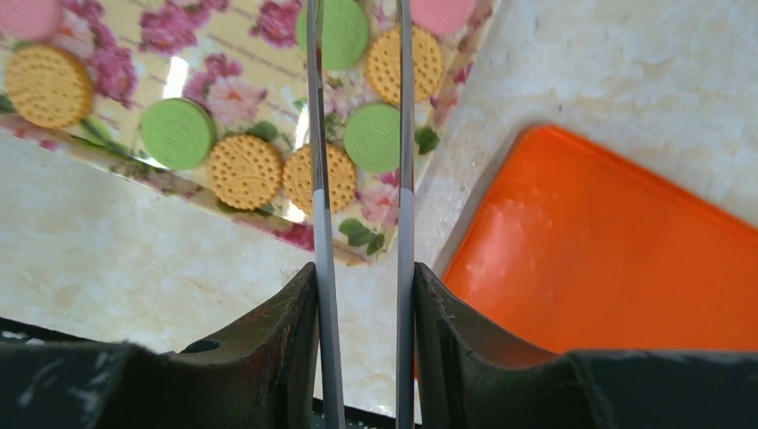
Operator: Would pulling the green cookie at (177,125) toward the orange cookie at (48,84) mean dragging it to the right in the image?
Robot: no
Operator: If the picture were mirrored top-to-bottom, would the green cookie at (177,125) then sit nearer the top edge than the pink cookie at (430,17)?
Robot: yes
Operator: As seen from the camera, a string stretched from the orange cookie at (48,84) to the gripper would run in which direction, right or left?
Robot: right
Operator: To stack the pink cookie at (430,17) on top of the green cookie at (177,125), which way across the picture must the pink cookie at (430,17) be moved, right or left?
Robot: left
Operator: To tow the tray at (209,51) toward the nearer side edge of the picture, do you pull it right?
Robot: no
